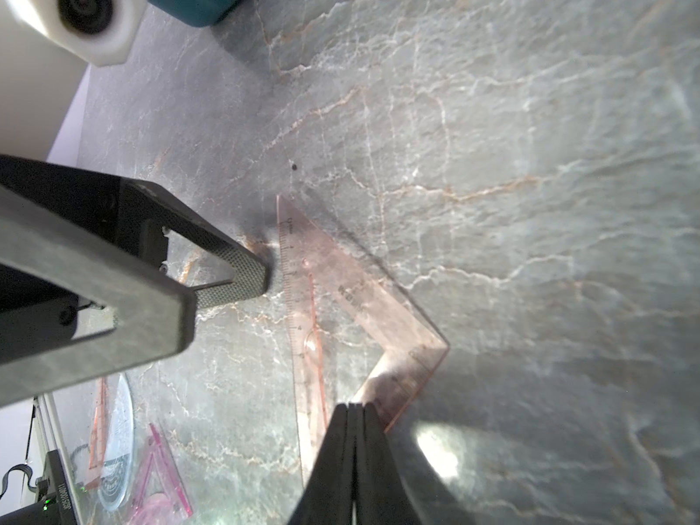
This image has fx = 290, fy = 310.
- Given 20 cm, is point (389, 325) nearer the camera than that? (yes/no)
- yes
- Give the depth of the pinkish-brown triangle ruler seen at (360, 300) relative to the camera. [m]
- Maybe 0.108 m.
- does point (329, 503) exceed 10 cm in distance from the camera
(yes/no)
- no
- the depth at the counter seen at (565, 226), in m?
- Somewhere near 0.074 m.
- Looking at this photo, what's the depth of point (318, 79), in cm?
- Its depth is about 13.1 cm.
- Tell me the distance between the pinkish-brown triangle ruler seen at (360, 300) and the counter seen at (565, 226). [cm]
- approx 6.4 cm
